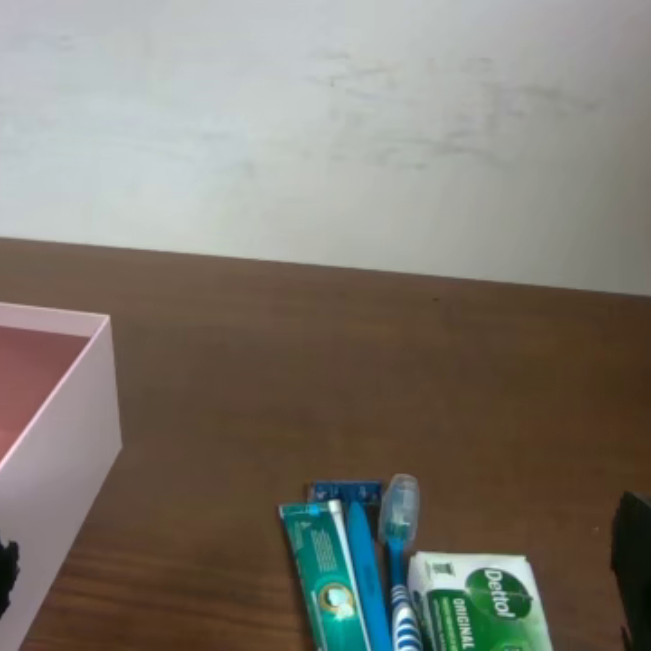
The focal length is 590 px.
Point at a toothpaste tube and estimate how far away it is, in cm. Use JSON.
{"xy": [313, 521], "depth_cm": 30.6}
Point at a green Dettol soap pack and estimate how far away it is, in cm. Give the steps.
Position in the image: (474, 588)
Edges: (415, 601), (539, 601)
Apparent span = 539 - 415 = 124 px
Real span ≈ 5.2 cm
Depth = focal length · real span / apparent span = 590 · 5.2 / 124 = 24.7 cm
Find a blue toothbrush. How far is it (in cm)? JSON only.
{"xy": [402, 498], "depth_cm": 30.6}
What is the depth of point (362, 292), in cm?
58.5
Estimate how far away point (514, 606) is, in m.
0.24
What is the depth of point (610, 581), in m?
0.30
